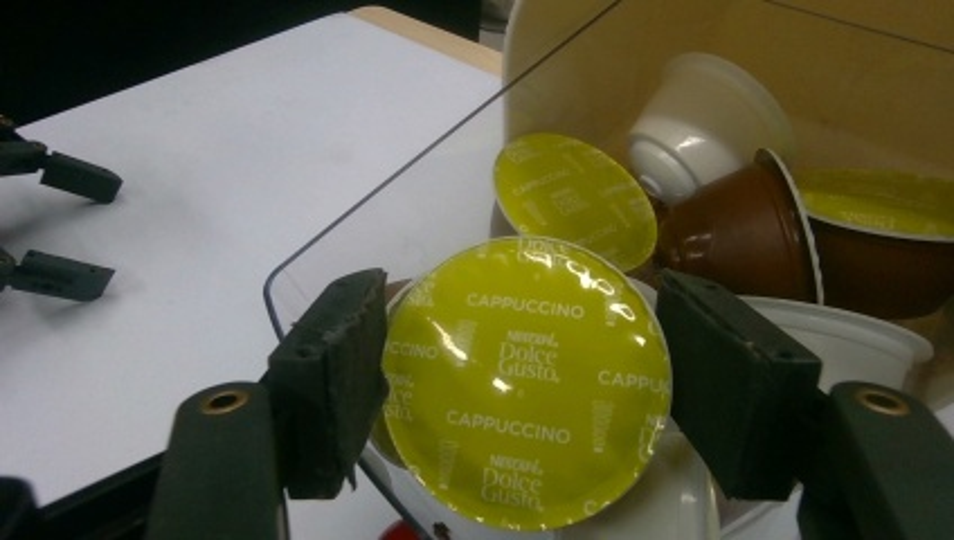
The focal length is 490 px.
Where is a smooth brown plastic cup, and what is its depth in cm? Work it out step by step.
Location: (736, 241)
Edge pixels: (669, 212), (808, 227)
Size in the image = √((808 − 669)² + (227 − 212)²) = 140 px
Physical size ≈ 3.4 cm
Distance from the camera = focal length × physical size ÷ size in the image = 490 × 3.4 ÷ 140 = 11.9 cm
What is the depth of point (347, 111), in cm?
42.4
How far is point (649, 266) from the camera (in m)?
0.14
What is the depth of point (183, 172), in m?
0.37
